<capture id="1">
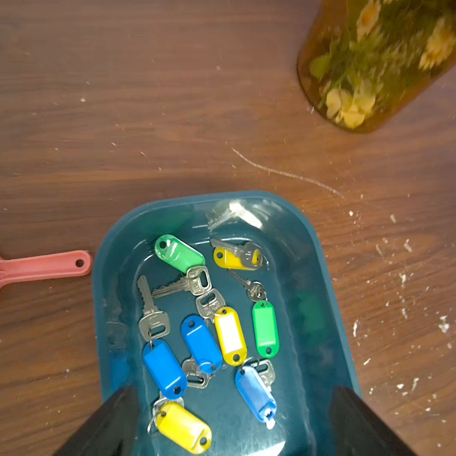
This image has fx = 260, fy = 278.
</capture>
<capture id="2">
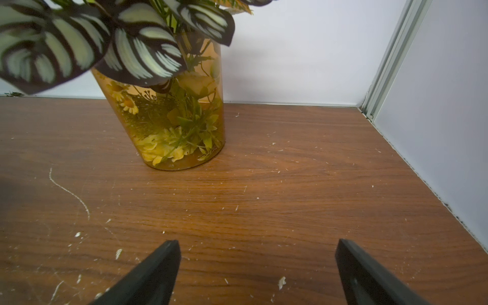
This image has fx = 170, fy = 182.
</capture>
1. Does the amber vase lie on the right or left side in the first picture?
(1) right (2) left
1
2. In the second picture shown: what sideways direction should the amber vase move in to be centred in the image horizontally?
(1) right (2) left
1
